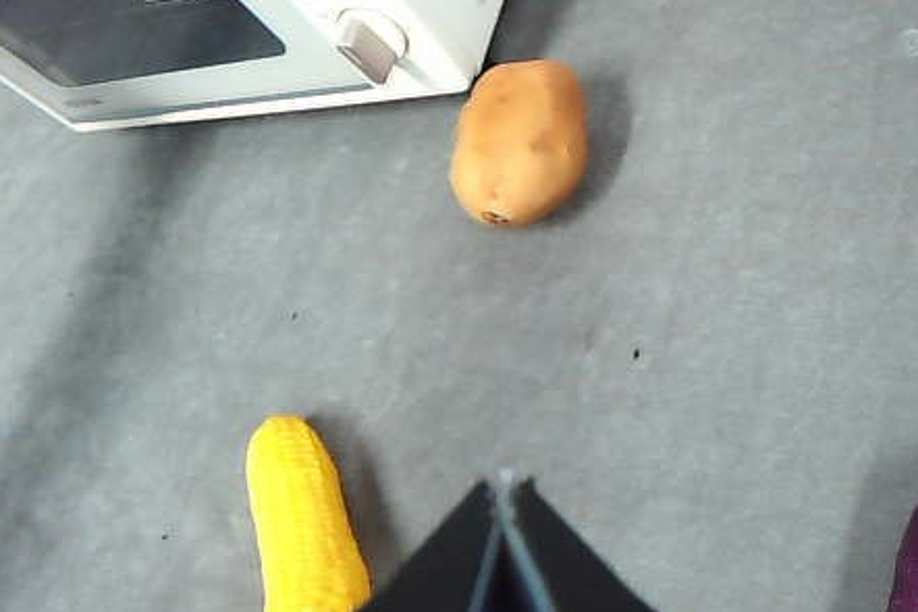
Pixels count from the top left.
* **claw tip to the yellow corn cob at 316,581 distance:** 28.6 centimetres
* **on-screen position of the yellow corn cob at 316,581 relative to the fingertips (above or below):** below
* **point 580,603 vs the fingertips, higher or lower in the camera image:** lower
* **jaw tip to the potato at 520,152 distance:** 31.2 centimetres
